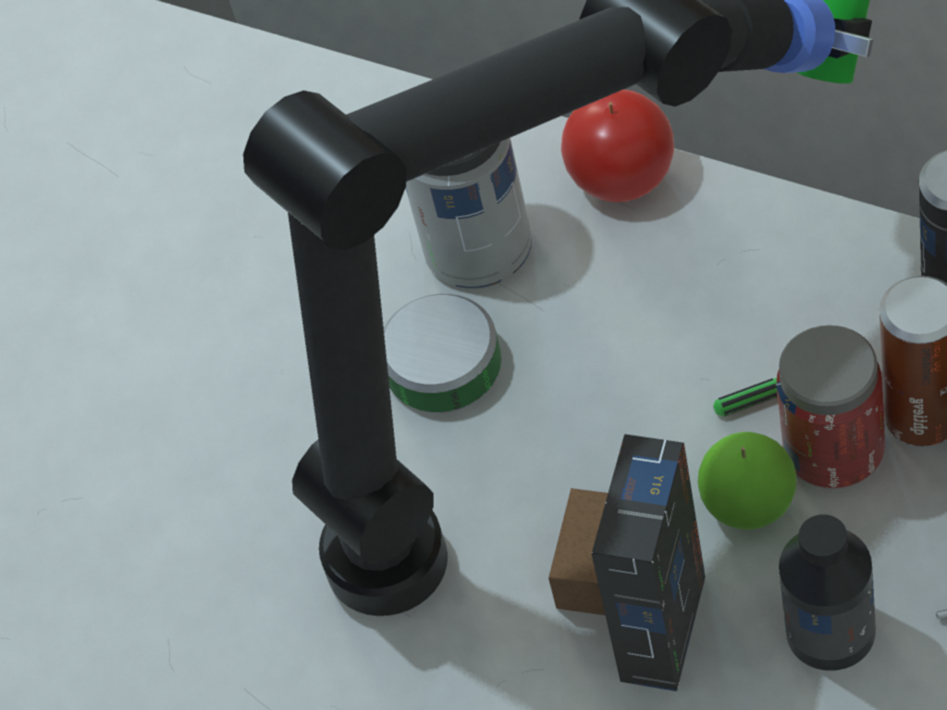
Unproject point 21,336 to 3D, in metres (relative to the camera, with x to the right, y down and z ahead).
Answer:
(-0.338, -0.013, 1.997)

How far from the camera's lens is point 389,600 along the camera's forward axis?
1.794 metres

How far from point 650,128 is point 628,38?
0.328 m

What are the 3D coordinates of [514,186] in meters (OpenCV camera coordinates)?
(0.029, -0.120, 1.898)

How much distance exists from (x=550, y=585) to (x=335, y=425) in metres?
0.203

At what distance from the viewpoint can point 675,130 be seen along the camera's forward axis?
2619mm

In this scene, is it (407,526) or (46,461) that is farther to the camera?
(46,461)

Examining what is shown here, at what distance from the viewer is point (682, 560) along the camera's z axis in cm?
170.6

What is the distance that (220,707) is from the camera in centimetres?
179.4

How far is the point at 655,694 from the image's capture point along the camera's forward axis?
1751 mm

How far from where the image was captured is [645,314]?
1.923m

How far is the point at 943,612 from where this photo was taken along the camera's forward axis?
1.743 m

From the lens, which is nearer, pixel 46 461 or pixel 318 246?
pixel 318 246

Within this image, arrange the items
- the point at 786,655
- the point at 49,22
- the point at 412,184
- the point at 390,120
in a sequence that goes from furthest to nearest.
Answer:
the point at 49,22
the point at 412,184
the point at 786,655
the point at 390,120

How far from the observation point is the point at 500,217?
74.77 inches

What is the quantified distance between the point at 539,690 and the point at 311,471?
21.0 cm

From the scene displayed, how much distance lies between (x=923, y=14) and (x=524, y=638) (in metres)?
0.794
